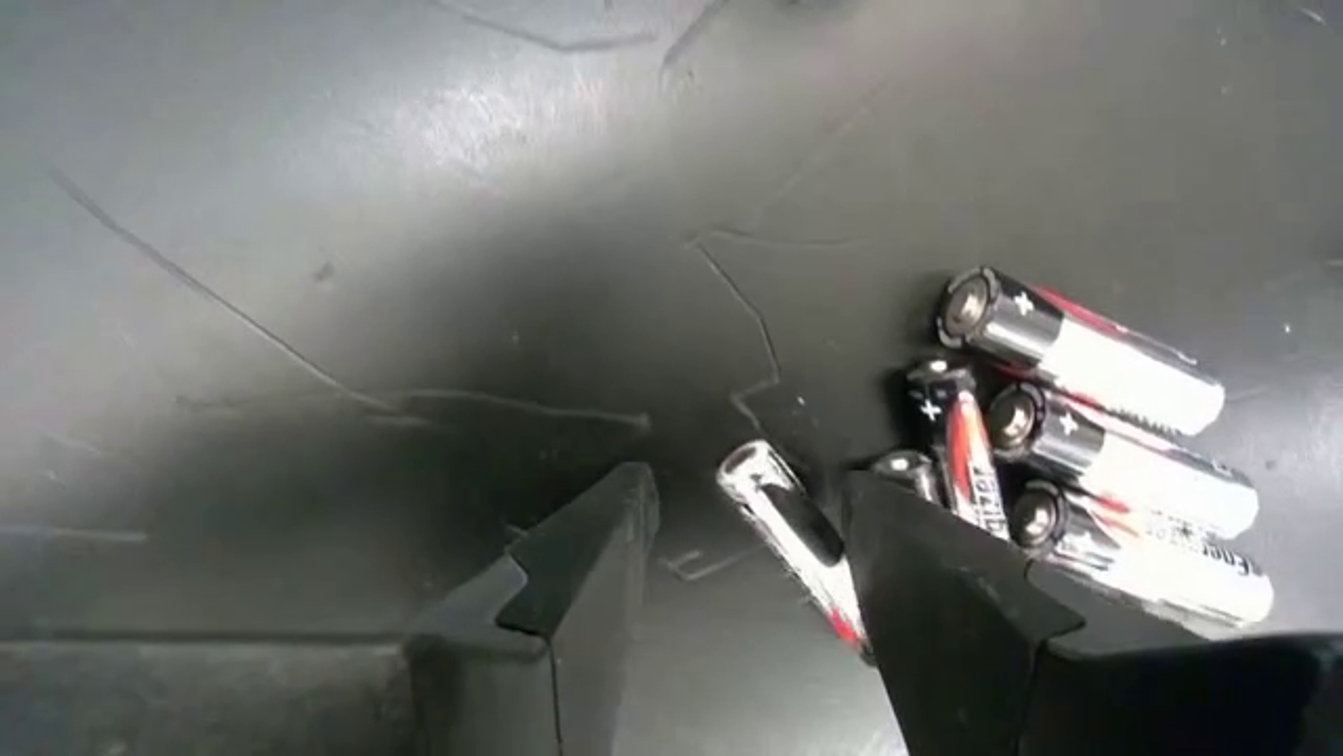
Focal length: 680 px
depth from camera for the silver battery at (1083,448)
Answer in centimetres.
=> About 9.9 centimetres from the camera.
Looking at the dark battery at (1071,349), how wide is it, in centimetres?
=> roughly 1.2 centimetres
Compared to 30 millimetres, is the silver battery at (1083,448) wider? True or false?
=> False.
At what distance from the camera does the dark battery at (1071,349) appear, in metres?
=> Estimated at 0.097 metres.
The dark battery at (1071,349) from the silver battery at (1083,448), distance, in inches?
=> That's roughly 0.6 inches.
